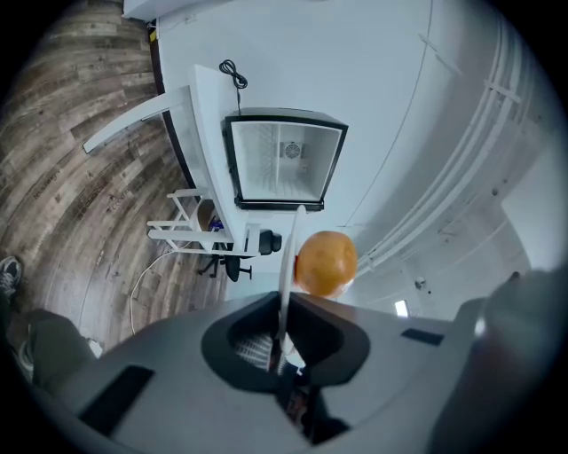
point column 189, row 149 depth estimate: 948 mm.
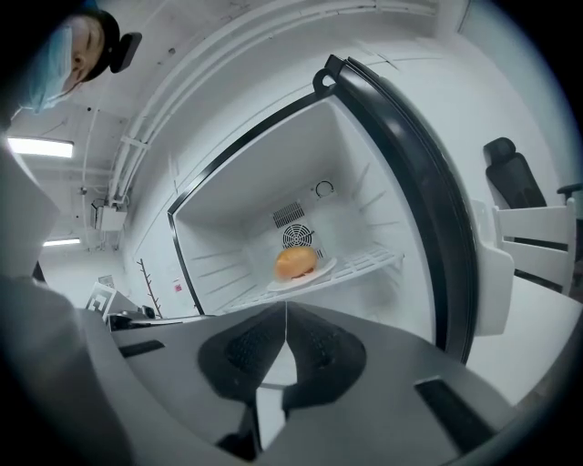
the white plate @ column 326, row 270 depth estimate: 247 mm.
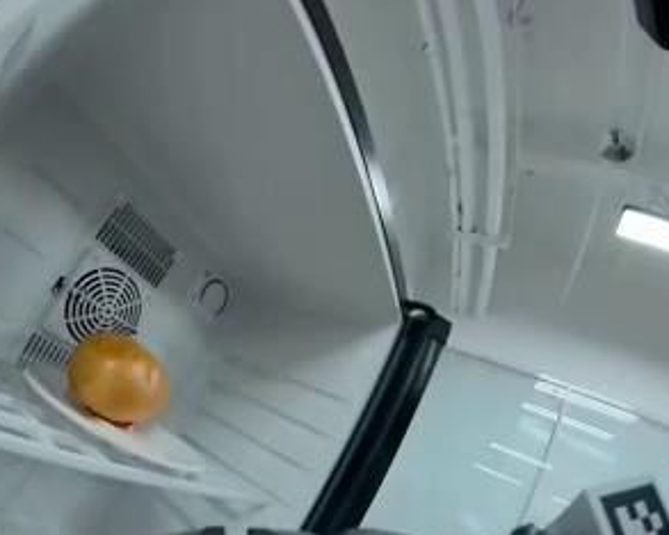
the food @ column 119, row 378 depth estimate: 187 mm.
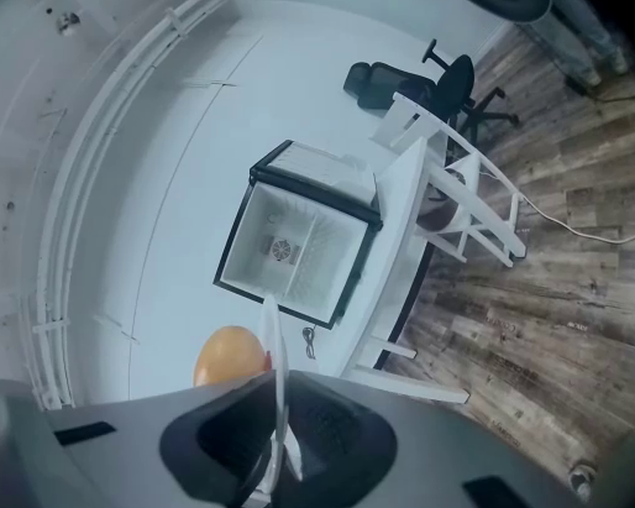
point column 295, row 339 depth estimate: 972 mm.
